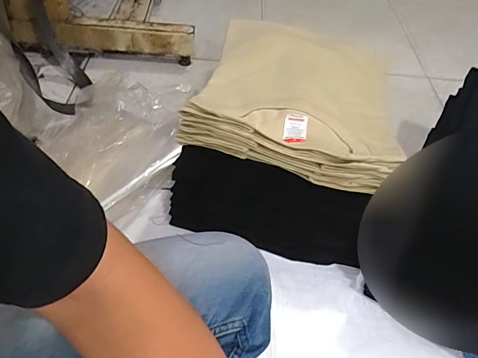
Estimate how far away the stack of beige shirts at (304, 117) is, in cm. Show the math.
Endpoints: (191, 98), (404, 161)
True span ≈ 32.5 cm
Span in pixels = √((404 - 191)² + (161 - 98)²) = 222 px
Focal length ≈ 400 px
Distance from the camera = focal length · true span / span in pixels = 400 · 32.5 / 222 = 58.6 cm
